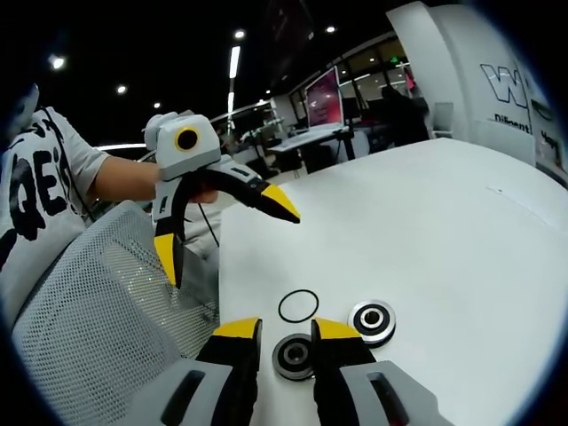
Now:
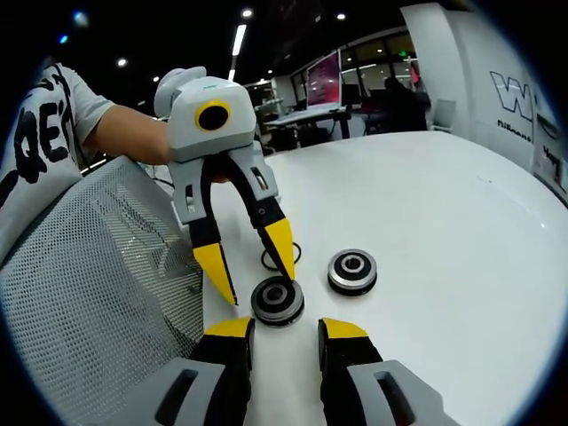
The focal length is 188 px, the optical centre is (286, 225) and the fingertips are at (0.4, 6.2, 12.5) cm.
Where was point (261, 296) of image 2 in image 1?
[282, 355]
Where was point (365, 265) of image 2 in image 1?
[384, 318]
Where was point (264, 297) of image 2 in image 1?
[285, 356]
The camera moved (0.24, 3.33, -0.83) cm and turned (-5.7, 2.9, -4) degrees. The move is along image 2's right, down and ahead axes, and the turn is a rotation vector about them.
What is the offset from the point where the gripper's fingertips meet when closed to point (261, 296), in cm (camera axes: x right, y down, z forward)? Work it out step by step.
Match in image 1: (282, 355)
Lens distortion: too large to triangulate
Estimated depth ≈ 14.1 cm
Right of the camera ≈ -2.0 cm
Down from the camera ≈ 5.7 cm
Offset = (right, down, depth) - fingertips = (-2.0, 5.7, 14.1) - (0.4, 6.2, 12.5) = (-2.4, -0.5, 1.6) cm
If I closed now, would that point be between the fingertips? no
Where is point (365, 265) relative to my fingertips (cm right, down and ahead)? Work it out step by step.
Match in image 1: (384, 318)
Lens distortion: too large to triangulate
Estimated depth ≈ 14.4 cm
Right of the camera ≈ 6.5 cm
Down from the camera ≈ 3.4 cm
Offset = (right, down, depth) - fingertips = (6.5, 3.4, 14.4) - (0.4, 6.2, 12.5) = (6.1, -2.8, 1.9) cm
If I closed now, would that point be between the fingertips? no
